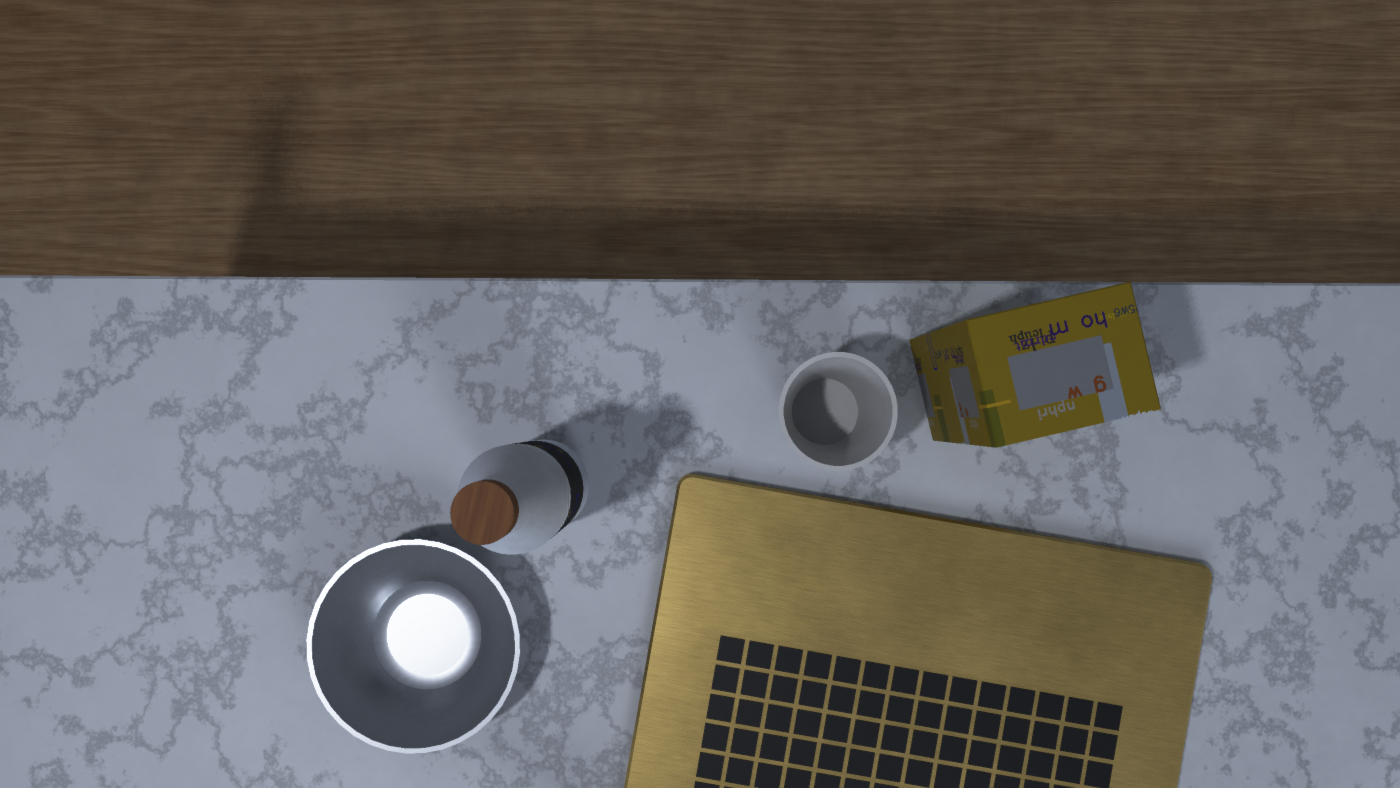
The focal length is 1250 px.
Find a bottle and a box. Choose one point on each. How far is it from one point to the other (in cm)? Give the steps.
Bottle: at (519, 496), depth ≈ 61.7 cm
Box: at (1036, 369), depth ≈ 64.3 cm
Gap in the image plane ≈ 27.0 cm
Depth gap = 64.3 - 61.7 = 2.6 cm
Straight-line distance = √(gap in the image plane² + depth gap²) = √(27.0² + 2.6²) = 27.1 cm
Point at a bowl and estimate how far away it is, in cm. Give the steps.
Pixel: (413, 646)
Edge pixels: (307, 646), (519, 646)
Size in pixels = 519 - 307 = 212 px
Actual size ≈ 13.1 cm
Distance from the camera = focal length × actual size / size in pixels = 1250 × 13.1 / 212 = 77.2 cm
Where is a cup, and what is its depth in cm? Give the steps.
Pixel: (838, 411)
Edge pixels: (838, 352), (838, 470)
Size in pixels = 470 - 352 = 118 px
Actual size ≈ 7.1 cm
Distance from the camera = focal length × actual size / size in pixels = 1250 × 7.1 / 118 = 75.2 cm
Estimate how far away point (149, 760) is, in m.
0.82
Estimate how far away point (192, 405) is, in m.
0.82
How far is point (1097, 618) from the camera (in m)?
0.81
